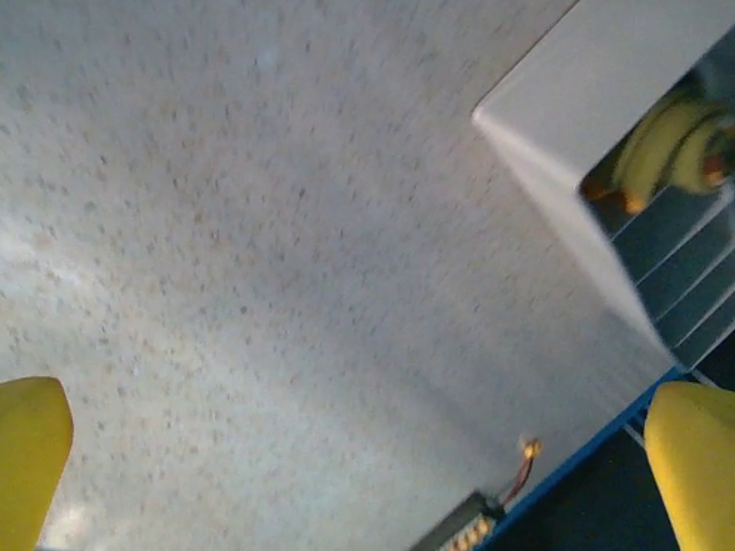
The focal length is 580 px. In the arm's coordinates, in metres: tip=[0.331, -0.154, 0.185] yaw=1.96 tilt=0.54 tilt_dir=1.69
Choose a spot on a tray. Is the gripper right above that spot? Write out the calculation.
Tray: at (586, 97)
Where the gripper would land: (131, 66)
Offset right in the image ≈ 0.188 m
Offset up in the image ≈ -0.033 m
Image right, in the arm's axes = (cos(yaw), sin(yaw)) = (cos(1.96), sin(1.96)) = (-0.379, 0.925)
Image up, in the arm's axes = (-sin(yaw), cos(yaw)) = (-0.925, -0.379)
Move = offset right × image right + offset up × image up = 0.188 × (-0.379, 0.925) + (-0.033) × (-0.925, -0.379) = (-0.041, 0.186) m
Goal = tip + move = (0.331, -0.154) + (-0.041, 0.186) = (0.290, 0.032) m
Distance to move = √((-0.041)² + 0.186²) = 0.190 m
Lined up (within 0.02 m)? 0.190 ≥ 0.02, so no
